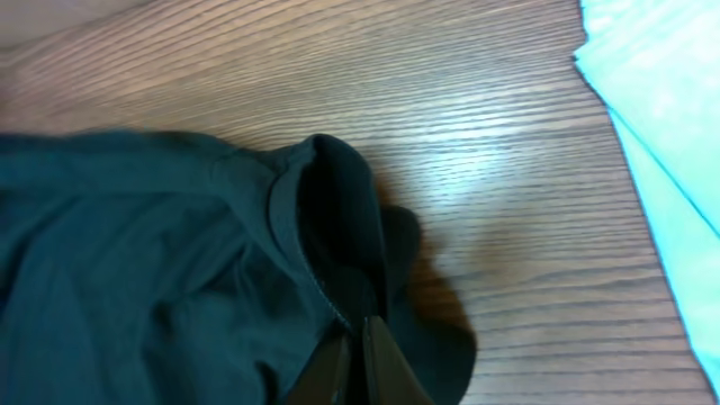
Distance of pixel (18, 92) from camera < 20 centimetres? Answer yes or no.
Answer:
no
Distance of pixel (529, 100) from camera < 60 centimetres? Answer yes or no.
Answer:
yes
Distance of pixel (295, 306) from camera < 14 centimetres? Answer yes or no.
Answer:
no
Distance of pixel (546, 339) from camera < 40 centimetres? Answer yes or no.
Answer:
yes
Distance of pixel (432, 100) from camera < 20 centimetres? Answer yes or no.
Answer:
no
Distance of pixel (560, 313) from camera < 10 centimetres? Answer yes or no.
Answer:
no
